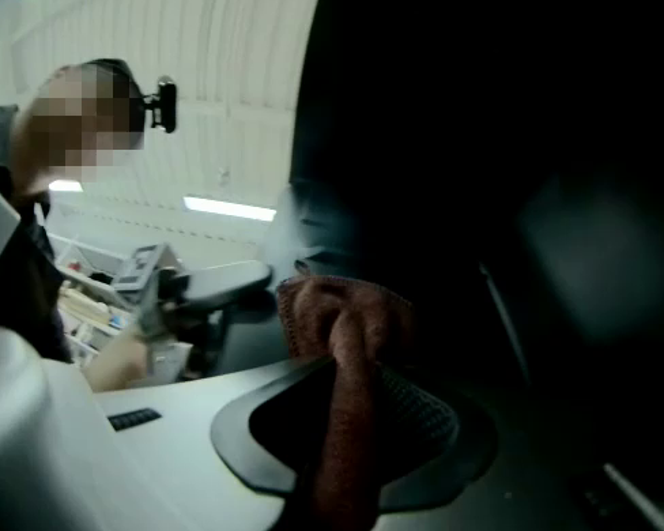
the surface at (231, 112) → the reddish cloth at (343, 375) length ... 235.0 cm
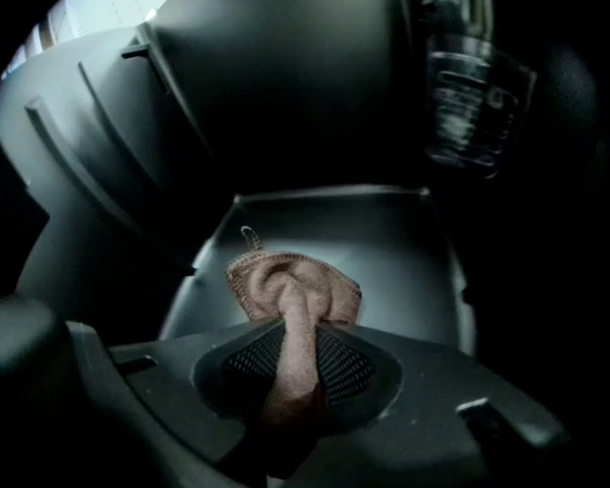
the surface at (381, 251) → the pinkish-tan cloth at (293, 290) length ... 8.9 cm
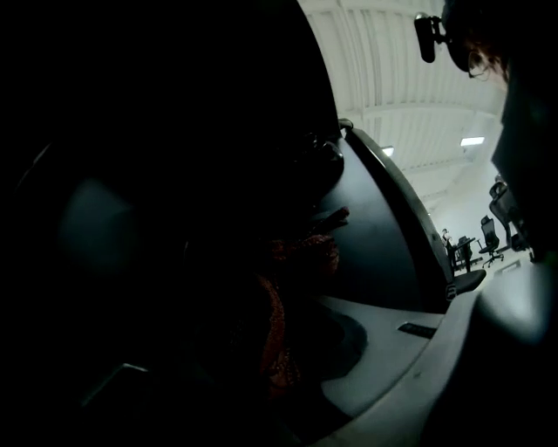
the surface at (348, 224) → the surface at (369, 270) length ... 5.0 cm
